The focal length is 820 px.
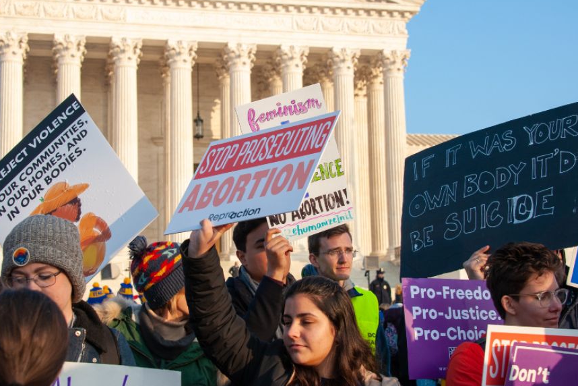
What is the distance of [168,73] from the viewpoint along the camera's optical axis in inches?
1490

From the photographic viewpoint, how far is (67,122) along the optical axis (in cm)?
655

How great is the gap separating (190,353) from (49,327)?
85.1 inches

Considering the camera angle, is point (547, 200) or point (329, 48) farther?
point (329, 48)

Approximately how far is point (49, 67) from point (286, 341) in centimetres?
3737

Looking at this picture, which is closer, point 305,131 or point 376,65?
point 305,131

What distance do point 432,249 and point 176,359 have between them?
2655 mm

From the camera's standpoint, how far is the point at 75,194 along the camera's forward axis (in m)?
6.24

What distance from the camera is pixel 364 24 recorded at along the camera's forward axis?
38515mm

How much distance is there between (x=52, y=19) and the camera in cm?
3493

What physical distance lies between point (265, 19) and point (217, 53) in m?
2.85

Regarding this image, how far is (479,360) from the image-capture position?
3.95 m

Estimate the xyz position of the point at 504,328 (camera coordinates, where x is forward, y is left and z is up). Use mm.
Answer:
(3784, -982, -617)

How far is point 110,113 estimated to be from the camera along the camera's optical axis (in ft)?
125

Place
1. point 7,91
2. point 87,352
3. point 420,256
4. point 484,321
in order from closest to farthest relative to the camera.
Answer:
point 87,352 → point 484,321 → point 420,256 → point 7,91

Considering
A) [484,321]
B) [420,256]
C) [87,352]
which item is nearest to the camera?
[87,352]

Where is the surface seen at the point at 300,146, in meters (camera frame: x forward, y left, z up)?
(4.44, -0.06, 0.25)

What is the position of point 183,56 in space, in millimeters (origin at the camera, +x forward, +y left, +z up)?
(36361, 4692, 6072)

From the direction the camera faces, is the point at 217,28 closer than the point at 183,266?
No

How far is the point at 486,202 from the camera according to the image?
20.3ft

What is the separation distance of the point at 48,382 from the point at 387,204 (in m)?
36.8

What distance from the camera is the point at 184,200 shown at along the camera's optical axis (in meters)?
4.58

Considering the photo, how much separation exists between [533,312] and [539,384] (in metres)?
0.49
